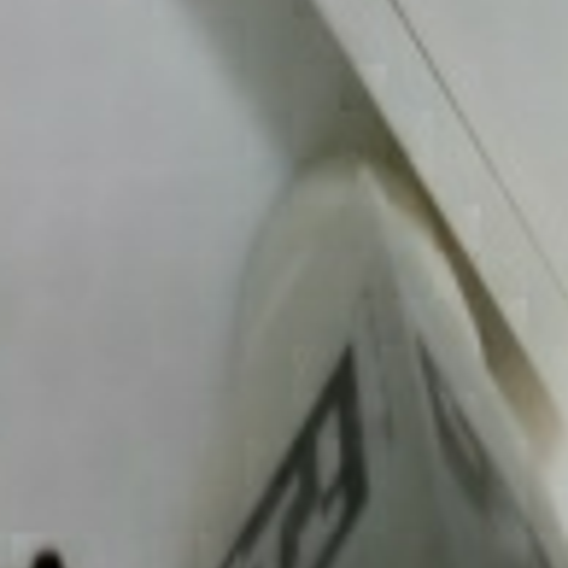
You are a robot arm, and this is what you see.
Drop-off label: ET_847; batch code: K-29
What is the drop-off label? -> It's ET_847.
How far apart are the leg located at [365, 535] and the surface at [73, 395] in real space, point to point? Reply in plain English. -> They're about 81 millimeters apart.
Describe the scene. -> A blurry close-up shows a pale, rounded object with dark angular markings printed on it. A white straight-edged piece crosses the upper right, and a plain pale surface fills the left side.
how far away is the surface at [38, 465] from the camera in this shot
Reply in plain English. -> Around 144 millimeters.
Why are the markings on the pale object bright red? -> They aren't red; they're dark.
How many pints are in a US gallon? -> There are eight pints in a US gallon.
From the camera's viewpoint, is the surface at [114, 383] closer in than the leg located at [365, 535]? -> No.
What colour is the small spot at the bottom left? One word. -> Black
